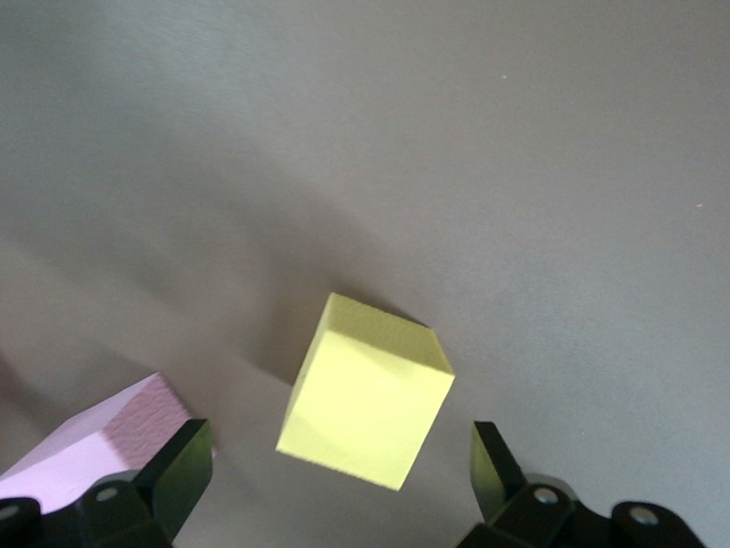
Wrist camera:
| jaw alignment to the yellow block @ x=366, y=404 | Right: 0.4 in; up: 0.2 in |
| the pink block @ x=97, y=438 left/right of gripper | Left |
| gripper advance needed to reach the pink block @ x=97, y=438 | 1.1 in |
